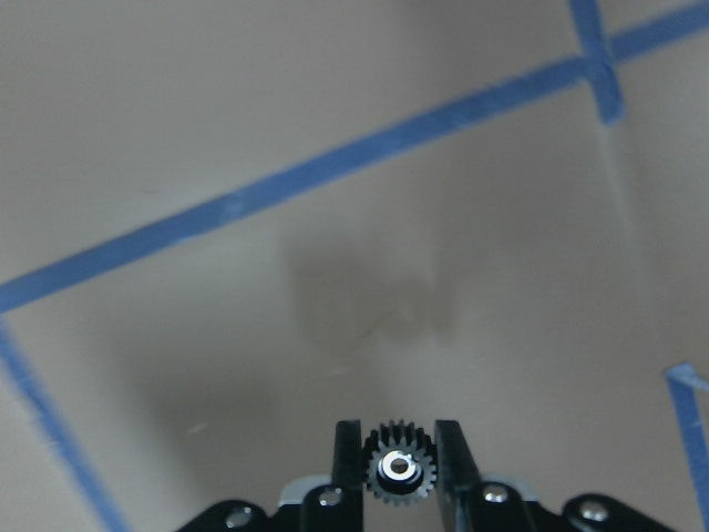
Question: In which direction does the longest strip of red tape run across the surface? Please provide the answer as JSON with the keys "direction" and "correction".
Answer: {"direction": "diagonally, rising from left to right", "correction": "The tape is blue, not red."}

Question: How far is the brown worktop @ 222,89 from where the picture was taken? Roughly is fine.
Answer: 0.18 metres

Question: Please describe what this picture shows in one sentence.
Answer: A black gripper holds a small toothed gear above a smooth greyish-brown surface marked with strips of blue tape.

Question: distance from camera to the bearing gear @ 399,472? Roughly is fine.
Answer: 0.13 metres

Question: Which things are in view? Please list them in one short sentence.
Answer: A black gripper, a small gear, strips of blue tape and a plain greyish-brown surface are in view.

